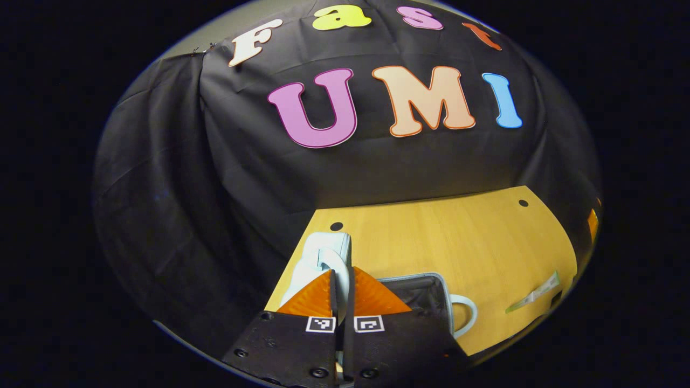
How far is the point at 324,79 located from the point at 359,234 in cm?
61.6

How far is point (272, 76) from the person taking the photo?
0.43 m

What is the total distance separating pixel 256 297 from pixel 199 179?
2.403ft

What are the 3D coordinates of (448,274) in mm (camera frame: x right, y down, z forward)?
(289, 243, 376)

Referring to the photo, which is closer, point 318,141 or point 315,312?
point 315,312

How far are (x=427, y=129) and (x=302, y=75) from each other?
46.9 cm

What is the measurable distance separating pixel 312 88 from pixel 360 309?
0.62 meters

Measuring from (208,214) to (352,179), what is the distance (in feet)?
2.14

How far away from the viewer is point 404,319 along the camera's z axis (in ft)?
0.20

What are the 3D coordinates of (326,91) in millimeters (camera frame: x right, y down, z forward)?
(-57, -381, 446)

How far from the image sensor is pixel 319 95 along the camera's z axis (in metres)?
0.47

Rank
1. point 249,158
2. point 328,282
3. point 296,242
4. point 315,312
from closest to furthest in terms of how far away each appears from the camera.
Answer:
point 315,312, point 328,282, point 249,158, point 296,242

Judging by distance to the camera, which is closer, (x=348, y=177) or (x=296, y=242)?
(x=348, y=177)

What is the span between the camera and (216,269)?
544 mm

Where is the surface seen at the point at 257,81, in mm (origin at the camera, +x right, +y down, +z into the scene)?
(-327, -497, 441)

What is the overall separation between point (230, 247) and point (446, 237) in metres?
0.90

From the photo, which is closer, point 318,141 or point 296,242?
point 318,141

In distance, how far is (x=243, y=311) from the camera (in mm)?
569

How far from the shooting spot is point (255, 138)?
594mm

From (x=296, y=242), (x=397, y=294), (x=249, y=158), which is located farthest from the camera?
(x=296, y=242)

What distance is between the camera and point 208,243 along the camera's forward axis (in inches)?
21.40

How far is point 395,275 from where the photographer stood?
42.6cm

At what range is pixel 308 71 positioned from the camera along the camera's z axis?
41.7 cm
